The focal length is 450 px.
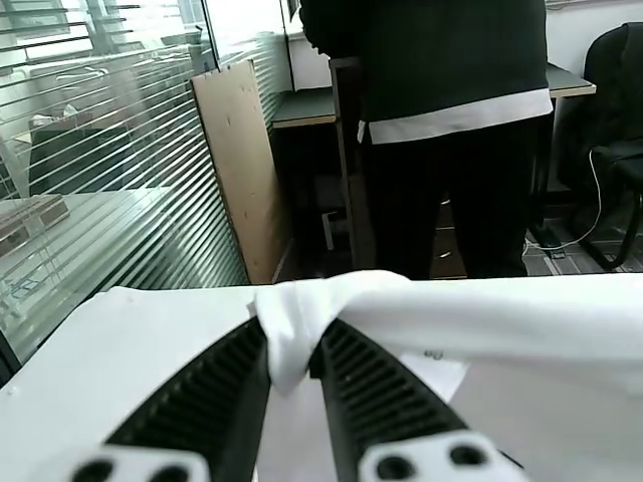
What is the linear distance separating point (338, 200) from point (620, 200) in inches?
49.12

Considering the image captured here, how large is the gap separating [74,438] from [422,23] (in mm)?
981

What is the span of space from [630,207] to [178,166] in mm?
1806

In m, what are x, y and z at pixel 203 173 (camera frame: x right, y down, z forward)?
(-0.349, -0.199, 1.347)

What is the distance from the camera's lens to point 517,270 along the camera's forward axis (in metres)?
1.369

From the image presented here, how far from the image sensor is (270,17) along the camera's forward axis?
2.185 metres

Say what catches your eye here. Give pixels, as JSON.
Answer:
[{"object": "white shirt", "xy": [501, 321]}]

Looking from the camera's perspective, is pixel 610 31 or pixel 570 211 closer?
pixel 610 31

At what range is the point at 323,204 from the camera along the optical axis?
2.381 meters

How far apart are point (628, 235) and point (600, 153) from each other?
13.66 inches

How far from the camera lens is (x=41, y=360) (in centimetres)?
64.2

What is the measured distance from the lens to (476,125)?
1.066 metres

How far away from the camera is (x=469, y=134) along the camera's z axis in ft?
3.669

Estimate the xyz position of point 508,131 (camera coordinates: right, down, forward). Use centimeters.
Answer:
(45.7, -26.6, 110.8)

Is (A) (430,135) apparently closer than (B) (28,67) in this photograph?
No

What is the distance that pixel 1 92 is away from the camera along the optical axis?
687mm

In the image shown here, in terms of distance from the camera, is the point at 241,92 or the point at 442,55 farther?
the point at 241,92

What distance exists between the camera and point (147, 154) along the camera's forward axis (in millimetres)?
1066
